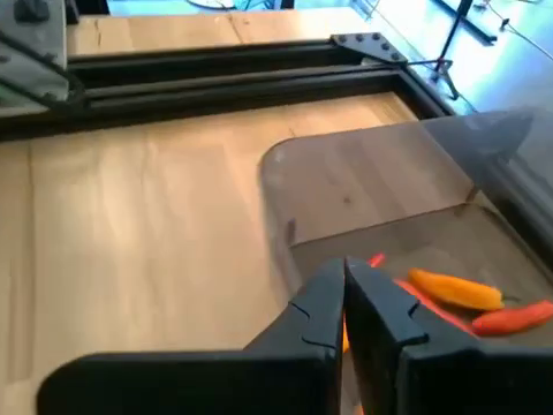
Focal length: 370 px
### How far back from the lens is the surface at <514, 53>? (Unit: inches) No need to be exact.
97 inches

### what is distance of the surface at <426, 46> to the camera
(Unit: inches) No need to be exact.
95 inches

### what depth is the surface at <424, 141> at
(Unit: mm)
314 millimetres

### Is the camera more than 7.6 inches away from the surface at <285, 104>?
yes

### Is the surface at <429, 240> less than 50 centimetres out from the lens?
yes

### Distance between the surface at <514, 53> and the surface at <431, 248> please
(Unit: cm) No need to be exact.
295 centimetres

